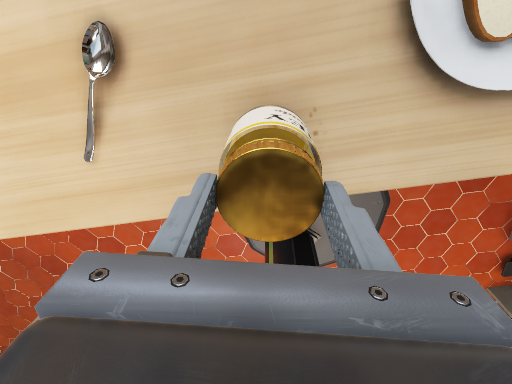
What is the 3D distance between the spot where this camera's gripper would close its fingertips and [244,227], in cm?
2.7

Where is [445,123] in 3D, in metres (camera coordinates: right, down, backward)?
(0.183, -0.066, -0.264)

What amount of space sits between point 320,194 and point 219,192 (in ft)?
0.188

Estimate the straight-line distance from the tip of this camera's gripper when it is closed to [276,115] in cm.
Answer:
5.9

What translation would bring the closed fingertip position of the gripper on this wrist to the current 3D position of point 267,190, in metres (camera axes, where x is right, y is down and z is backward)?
(-0.002, -0.001, 0.009)

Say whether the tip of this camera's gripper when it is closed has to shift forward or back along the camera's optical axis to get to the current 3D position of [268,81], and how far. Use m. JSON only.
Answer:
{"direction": "forward", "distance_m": 0.089}

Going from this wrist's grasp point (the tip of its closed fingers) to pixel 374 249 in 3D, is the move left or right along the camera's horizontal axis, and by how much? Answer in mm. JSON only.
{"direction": "right", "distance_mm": 37}

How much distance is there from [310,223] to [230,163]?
60mm

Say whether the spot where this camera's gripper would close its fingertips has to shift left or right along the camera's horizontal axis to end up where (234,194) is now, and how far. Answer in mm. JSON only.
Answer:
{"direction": "left", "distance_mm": 20}

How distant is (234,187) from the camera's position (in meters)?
0.154

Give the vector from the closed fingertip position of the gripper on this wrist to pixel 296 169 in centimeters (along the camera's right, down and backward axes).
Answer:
(1.4, -1.2, 1.6)

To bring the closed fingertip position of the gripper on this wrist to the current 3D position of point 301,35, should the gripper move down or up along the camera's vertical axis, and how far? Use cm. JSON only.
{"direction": "up", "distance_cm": 13.4}

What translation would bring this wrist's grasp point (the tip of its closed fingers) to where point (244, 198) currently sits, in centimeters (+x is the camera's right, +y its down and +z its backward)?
(-1.5, 0.4, 0.6)

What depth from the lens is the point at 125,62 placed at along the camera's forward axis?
24.9 cm

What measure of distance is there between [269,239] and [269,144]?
0.060m

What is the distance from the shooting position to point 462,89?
249 millimetres

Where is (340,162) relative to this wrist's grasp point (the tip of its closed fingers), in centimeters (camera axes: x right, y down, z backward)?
(8.1, -3.1, -12.4)

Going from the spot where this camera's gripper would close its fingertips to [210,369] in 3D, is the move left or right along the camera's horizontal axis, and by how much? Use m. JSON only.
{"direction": "left", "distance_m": 0.016}

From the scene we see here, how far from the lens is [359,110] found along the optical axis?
0.858 ft

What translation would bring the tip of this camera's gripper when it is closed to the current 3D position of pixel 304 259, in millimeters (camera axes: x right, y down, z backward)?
(130, 193, -616)
